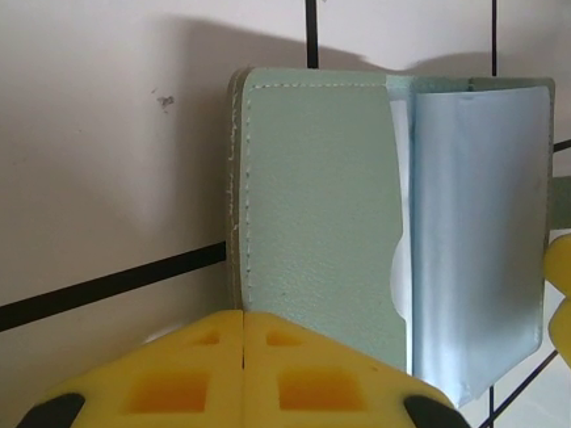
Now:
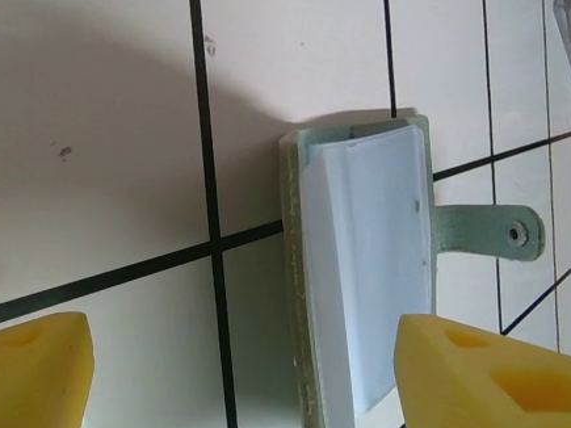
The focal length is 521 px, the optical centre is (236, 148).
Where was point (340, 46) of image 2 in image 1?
[448, 2]
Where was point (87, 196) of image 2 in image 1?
[189, 157]
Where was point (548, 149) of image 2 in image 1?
out of view
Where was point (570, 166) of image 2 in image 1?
out of view
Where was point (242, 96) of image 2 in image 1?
[351, 51]
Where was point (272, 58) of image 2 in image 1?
[382, 9]
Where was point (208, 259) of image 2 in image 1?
hidden
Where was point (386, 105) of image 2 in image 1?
[487, 73]
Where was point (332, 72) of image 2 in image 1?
[439, 31]
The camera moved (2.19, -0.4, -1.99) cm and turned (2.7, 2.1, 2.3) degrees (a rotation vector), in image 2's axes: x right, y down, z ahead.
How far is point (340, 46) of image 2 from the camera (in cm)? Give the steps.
Same point in image 1: (448, 2)
Lens distortion: small
Corrected for the turn = (448, 2) rotated by (-2.7, -2.1, -2.3) degrees = (418, 22)
Parallax in x = 418 - 340 = 78 px
Pixels from centre = 418 - 236 = 182 px
Depth = (focal length * move right - pixels from centre * move ahead) / parallax = (521 * 2.19 - 182 * (-1.99)) / 78 = (1140.99 - (-362.18)) / 78 = 1503.17 / 78 = 19.3 cm
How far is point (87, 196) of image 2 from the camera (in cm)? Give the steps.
Same point in image 1: (189, 157)
Lens distortion: small
Corrected for the turn = (189, 157) rotated by (-2.7, -2.1, -2.3) degrees = (170, 184)
Parallax in x = 170 - 87 = 83 px
Pixels from centre = 170 - 236 = -66 px
Depth = (focal length * move right - pixels from centre * move ahead) / parallax = (521 * 2.19 - (-66) * (-1.99)) / 83 = (1140.99 - 131.34) / 83 = 1009.65 / 83 = 12.2 cm
